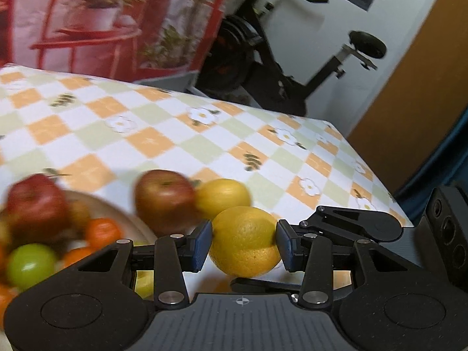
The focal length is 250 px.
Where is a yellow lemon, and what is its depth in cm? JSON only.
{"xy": [243, 249], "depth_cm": 15.2}
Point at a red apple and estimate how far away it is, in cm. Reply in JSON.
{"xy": [165, 195], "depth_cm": 20.6}
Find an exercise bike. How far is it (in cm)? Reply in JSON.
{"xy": [230, 66], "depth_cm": 132.4}
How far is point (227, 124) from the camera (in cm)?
44.5
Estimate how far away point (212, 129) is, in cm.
41.2
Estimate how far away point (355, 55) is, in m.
1.001
